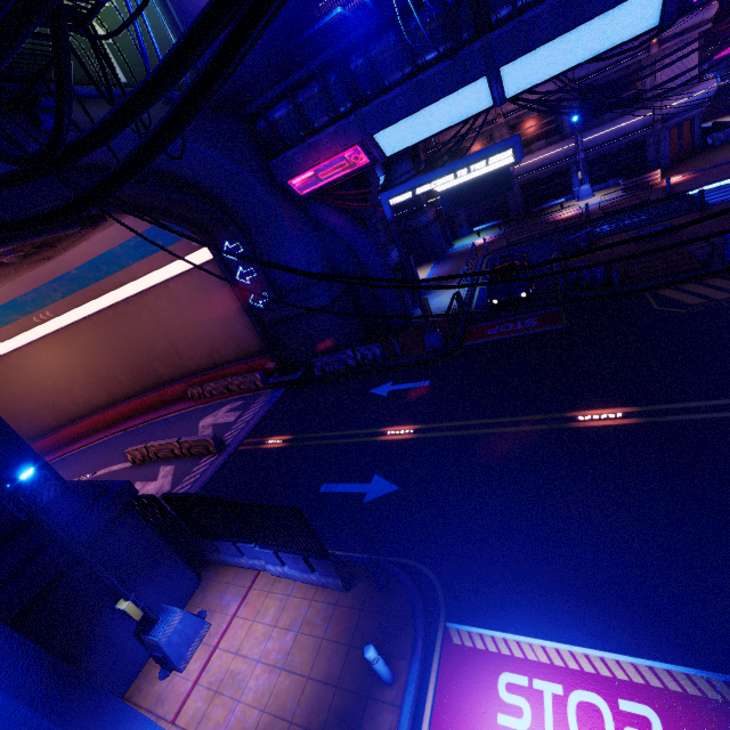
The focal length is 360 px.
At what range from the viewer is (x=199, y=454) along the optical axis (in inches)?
713

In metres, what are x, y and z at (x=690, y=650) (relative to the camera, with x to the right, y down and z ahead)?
(5.11, 4.48, 5.72)

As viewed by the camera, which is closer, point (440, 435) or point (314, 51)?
point (440, 435)

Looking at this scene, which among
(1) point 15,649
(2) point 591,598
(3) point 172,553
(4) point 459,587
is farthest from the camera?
(3) point 172,553

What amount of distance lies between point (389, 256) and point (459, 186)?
9.03m

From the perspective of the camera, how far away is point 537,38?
462 inches

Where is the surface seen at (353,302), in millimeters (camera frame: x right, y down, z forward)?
(-694, -3601, 21141)

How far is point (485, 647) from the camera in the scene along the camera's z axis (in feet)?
22.3

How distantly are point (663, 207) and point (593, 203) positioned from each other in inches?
244

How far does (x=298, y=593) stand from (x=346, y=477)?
12.9ft

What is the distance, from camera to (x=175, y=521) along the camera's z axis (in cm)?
1072

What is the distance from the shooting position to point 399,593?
809 centimetres

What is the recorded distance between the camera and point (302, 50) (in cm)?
1393

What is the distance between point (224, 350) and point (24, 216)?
20.8 meters

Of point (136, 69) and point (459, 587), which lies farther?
point (136, 69)

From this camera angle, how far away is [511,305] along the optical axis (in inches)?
736

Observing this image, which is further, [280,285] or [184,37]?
[280,285]

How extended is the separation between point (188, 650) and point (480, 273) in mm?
10889

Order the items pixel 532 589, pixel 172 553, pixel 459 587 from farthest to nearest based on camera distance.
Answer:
pixel 172 553
pixel 459 587
pixel 532 589

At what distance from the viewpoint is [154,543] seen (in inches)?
382

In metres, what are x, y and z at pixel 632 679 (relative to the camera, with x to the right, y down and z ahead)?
(4.18, 4.91, 5.71)

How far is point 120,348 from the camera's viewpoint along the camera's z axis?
25547 mm

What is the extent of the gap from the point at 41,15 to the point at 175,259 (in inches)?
812
